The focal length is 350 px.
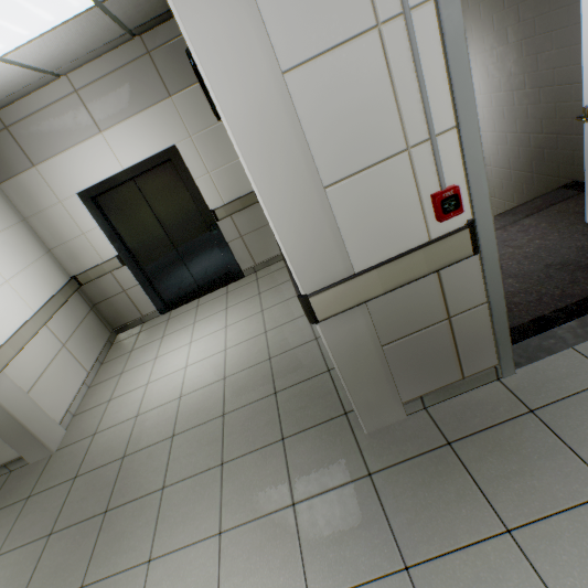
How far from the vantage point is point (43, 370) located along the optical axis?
3.89 metres

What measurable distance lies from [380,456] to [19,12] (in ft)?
12.9

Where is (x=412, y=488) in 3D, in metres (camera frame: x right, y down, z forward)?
(0.65, 1.08, 2.00)

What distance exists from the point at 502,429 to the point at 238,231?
410 centimetres

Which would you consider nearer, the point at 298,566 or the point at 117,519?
the point at 298,566

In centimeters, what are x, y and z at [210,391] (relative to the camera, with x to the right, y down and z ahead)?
(-83, 95, 343)

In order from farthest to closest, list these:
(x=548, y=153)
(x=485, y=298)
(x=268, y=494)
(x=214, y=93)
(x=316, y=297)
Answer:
(x=548, y=153) > (x=268, y=494) > (x=485, y=298) > (x=316, y=297) > (x=214, y=93)

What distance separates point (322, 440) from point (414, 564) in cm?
89

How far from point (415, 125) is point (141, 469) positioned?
3.15m

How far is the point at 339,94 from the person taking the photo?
1.51 meters

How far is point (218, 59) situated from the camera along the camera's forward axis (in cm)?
136

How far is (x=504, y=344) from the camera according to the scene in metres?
2.24

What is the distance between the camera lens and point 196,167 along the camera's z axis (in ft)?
15.6

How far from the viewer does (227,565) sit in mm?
2006

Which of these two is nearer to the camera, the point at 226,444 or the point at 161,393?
the point at 226,444

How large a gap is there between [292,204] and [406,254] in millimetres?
641

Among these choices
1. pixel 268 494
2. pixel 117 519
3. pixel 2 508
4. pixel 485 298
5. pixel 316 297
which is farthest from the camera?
pixel 2 508

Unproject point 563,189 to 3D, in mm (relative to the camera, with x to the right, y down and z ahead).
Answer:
(2936, -1148, 4032)

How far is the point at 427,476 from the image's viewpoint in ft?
6.64

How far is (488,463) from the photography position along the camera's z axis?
6.44 feet

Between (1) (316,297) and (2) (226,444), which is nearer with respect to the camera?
(1) (316,297)

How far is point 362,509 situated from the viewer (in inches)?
78.7

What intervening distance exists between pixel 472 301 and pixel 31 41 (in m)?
4.06
